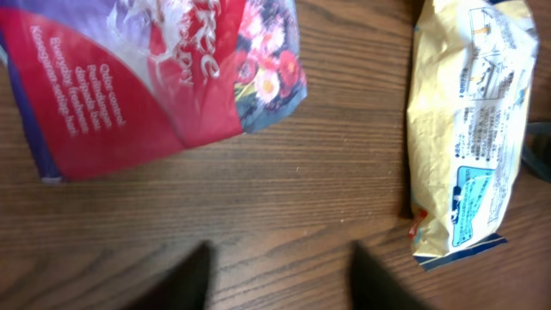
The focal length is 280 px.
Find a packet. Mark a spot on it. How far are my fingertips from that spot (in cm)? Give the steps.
Where the fingertips would meet: pixel (273, 254), depth ≈ 9.5 cm
Packet: pixel (475, 44), depth ≈ 18.9 cm
Forward = object depth - fingertip depth = 18.9 - 9.5 = 9.4 cm
Right of the fingertips ≈ 13.7 cm
Down from the fingertips ≈ -11.0 cm
Distance = sqrt(forward^2 + right^2 + down^2) = sqrt(9.4^2 + 13.7^2 + (-11.0)^2) = 19.9 cm
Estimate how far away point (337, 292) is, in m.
0.232
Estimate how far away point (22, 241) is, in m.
0.154
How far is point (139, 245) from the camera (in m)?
0.175
